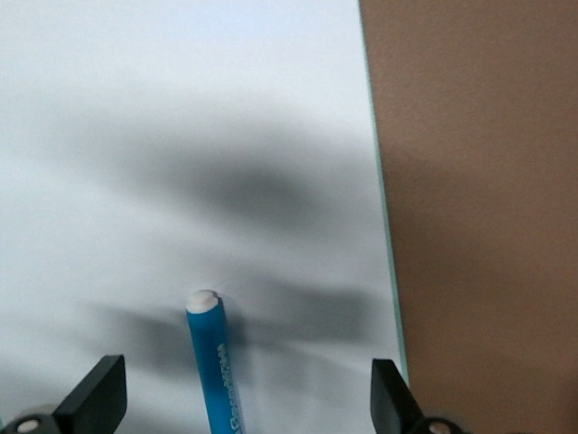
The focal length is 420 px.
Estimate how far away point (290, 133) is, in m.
0.186
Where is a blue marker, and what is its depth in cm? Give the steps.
Pixel: (219, 382)
Edge pixels: (202, 386), (232, 380)
Span in pixels = sqrt((232 - 202)^2 + (386 - 380)^2) = 31 px
Real span: about 1.4 cm
Depth = focal length * real span / span in pixels = 420 * 1.4 / 31 = 19.0 cm
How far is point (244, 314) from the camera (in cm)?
20.5
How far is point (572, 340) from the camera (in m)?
0.209
